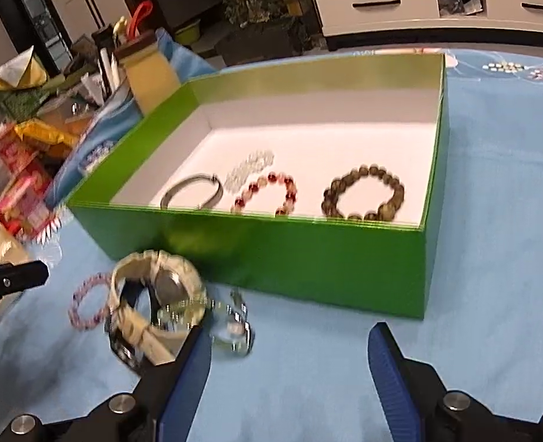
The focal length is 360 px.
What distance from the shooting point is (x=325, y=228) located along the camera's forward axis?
0.520 ft

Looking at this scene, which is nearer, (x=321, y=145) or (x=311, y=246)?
(x=311, y=246)

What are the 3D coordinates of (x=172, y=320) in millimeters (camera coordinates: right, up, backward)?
(-60, -59, -207)

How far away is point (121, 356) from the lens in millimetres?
195

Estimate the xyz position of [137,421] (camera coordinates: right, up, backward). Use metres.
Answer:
(-0.032, -0.046, -0.071)

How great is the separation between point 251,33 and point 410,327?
1828 millimetres

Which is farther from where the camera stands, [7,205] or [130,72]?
[130,72]

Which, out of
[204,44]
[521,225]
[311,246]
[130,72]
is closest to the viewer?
[311,246]

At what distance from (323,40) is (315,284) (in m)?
1.935

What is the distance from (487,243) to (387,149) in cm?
12.8

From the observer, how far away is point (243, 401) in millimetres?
182

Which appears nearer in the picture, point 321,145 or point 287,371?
point 287,371

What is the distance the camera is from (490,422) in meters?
0.060

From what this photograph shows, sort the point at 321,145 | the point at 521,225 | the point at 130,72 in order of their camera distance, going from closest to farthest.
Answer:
the point at 521,225 < the point at 321,145 < the point at 130,72

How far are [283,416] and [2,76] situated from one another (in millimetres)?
731

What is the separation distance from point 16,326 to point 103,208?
0.624 feet

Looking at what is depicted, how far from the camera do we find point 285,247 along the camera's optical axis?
0.596 feet

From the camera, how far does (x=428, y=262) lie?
16.3 cm

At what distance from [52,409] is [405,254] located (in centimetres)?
26.6

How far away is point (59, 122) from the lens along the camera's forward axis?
21.38 inches

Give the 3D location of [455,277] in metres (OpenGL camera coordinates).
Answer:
(0.109, -0.033, -0.195)

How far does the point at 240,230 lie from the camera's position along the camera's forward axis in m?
0.186

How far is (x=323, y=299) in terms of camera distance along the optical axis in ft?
0.677
